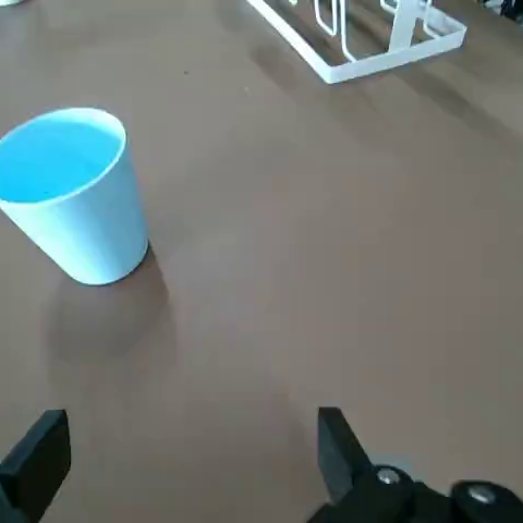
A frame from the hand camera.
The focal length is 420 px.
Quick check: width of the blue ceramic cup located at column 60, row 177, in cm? 7.0
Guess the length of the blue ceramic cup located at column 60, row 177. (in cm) 10.0
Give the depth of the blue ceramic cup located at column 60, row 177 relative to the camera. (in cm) 26.0
